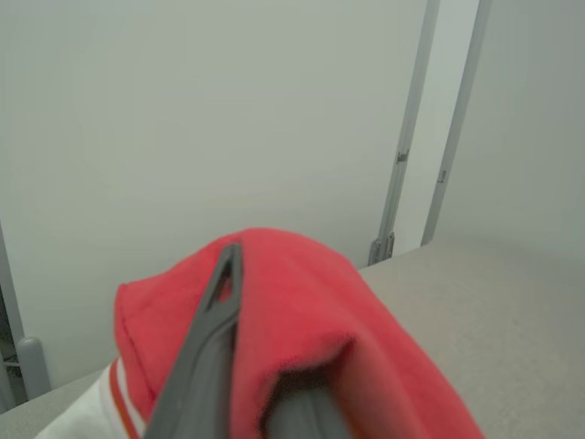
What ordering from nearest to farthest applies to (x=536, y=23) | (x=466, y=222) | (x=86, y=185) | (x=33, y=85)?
1. (x=33, y=85)
2. (x=86, y=185)
3. (x=536, y=23)
4. (x=466, y=222)

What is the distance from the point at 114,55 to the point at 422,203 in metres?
0.88

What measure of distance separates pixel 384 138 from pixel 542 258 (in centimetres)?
48.0

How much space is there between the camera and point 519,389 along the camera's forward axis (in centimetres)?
45.8

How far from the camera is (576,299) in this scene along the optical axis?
708 millimetres

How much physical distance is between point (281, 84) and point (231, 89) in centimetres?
12.1

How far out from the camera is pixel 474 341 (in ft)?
1.76

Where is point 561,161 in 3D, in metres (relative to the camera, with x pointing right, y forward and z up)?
(0.564, 0.837, 0.122)

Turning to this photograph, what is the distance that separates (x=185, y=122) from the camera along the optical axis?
0.66m

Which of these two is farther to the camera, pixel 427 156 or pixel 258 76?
pixel 427 156

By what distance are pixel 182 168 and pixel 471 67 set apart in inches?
28.89

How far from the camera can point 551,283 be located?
2.465 feet

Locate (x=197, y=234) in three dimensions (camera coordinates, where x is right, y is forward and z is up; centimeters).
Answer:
(-20.0, 76.1, -3.1)

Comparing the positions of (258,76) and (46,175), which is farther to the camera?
(258,76)

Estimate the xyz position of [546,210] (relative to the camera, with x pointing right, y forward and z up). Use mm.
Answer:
(557, 873, 20)

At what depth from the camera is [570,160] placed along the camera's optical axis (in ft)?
2.71

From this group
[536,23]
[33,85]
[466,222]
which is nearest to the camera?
[33,85]

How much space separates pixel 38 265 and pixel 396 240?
984 millimetres

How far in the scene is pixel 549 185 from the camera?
2.827ft

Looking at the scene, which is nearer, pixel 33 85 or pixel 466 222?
pixel 33 85

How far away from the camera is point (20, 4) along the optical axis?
1.451 ft

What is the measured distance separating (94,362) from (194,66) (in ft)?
1.99

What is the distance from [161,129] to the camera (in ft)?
2.07
